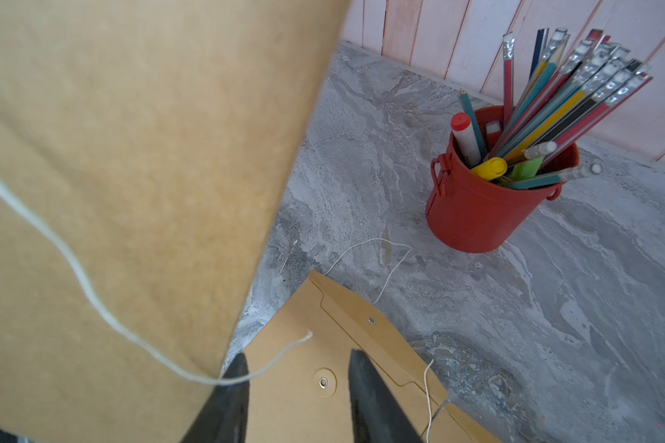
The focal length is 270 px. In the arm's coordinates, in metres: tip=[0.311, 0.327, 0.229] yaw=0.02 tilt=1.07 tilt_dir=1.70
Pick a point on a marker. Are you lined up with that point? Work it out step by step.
Marker: at (490, 170)
Spot straight below the gripper: (342, 395)
Offset right in the image ≈ 0.138 m
Offset up in the image ≈ 0.141 m
Image right, in the arm's axes = (cos(yaw), sin(yaw)) = (cos(0.02), sin(0.02)) = (1.000, 0.020)
Image up, in the arm's axes = (-sin(yaw), cos(yaw)) = (-0.020, 1.000)
Move = offset right × image right + offset up × image up = 0.138 × (1.000, 0.020) + 0.141 × (-0.020, 1.000) = (0.135, 0.144) m
Goal = tip + move = (0.311, 0.327) + (0.135, 0.144) = (0.446, 0.471) m
Length of the move = √(0.135² + 0.144²) = 0.197 m
Lined up (within 0.02 m)? 0.197 ≥ 0.02, so no
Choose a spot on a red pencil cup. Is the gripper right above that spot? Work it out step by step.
Red pencil cup: at (477, 212)
Spot straight below the gripper: (342, 395)
Offset right in the image ≈ 0.143 m
Offset up in the image ≈ 0.137 m
Image right, in the arm's axes = (cos(yaw), sin(yaw)) = (cos(0.02), sin(0.02)) = (1.000, 0.020)
Image up, in the arm's axes = (-sin(yaw), cos(yaw)) = (-0.020, 1.000)
Move = offset right × image right + offset up × image up = 0.143 × (1.000, 0.020) + 0.137 × (-0.020, 1.000) = (0.140, 0.140) m
Goal = tip + move = (0.311, 0.327) + (0.140, 0.140) = (0.451, 0.467) m
Length of the move = √(0.140² + 0.140²) = 0.198 m
Lined up (within 0.02 m)? 0.198 ≥ 0.02, so no
